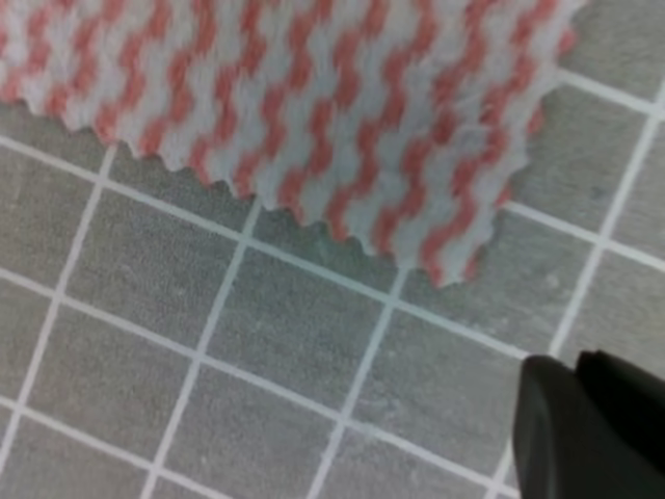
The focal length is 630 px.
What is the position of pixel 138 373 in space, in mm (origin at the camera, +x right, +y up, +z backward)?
(-57, -33, -199)

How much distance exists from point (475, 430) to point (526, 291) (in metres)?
0.044

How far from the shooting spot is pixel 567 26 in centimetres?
17.6

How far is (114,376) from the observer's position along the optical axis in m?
0.200

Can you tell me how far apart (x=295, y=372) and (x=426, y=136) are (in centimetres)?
8.0

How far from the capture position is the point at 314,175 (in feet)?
0.610

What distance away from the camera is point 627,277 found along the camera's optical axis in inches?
7.06

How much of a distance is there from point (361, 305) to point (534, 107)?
74mm

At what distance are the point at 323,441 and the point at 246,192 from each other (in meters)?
0.079

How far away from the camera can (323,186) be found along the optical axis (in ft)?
0.611

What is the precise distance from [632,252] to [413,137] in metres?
0.069

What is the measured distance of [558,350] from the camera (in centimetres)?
18.3

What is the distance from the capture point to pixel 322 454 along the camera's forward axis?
194 millimetres

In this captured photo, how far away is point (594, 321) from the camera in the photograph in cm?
18.1

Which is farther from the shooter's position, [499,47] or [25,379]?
[25,379]

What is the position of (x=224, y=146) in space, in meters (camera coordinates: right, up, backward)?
(-0.029, 0.036, -0.188)

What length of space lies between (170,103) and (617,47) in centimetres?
12.7

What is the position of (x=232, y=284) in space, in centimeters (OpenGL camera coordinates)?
(-2.7, -0.5, -19.3)

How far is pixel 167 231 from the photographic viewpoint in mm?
193

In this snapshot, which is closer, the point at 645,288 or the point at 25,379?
the point at 645,288
